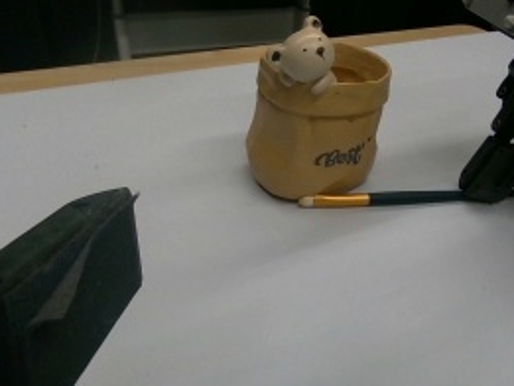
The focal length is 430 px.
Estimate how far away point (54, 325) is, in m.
0.06
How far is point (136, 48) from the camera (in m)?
1.63
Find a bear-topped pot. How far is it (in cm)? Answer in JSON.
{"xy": [320, 128], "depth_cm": 23.5}
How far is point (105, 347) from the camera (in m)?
0.17
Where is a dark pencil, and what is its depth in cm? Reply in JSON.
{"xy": [408, 199], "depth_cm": 27.2}
